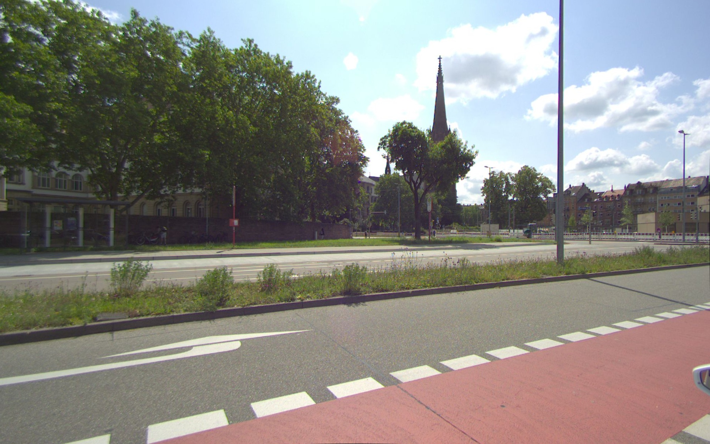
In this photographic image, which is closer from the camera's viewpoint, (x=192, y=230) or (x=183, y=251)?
(x=183, y=251)

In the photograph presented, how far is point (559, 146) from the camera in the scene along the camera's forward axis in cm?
1211

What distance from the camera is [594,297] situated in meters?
7.50

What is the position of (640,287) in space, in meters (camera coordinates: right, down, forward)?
(6.90, 1.47, 8.90)

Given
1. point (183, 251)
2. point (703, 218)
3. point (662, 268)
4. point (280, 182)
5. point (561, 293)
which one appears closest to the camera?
point (561, 293)

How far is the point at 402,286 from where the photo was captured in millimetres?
7778

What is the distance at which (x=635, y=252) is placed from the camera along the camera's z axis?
14658mm

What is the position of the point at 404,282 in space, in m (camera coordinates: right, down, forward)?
(1.02, 1.22, 7.96)

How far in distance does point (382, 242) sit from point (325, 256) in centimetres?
849

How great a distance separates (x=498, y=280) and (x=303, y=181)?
38.5 meters

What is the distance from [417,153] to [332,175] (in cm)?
1188

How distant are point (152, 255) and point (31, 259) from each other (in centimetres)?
427

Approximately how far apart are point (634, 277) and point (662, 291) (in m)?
2.40

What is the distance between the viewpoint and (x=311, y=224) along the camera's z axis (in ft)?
158

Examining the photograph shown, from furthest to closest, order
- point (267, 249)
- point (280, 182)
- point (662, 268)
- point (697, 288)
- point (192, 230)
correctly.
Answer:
point (280, 182) → point (192, 230) → point (267, 249) → point (662, 268) → point (697, 288)

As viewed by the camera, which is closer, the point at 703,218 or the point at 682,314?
the point at 682,314

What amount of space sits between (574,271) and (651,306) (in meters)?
3.83

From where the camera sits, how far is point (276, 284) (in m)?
7.57

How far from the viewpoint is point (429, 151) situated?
30.7 m

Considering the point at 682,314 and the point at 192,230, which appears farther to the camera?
the point at 192,230

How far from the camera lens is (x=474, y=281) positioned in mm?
8619

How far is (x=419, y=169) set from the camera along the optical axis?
3475 centimetres

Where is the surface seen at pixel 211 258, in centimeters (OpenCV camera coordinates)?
(-686, 151, 1707)
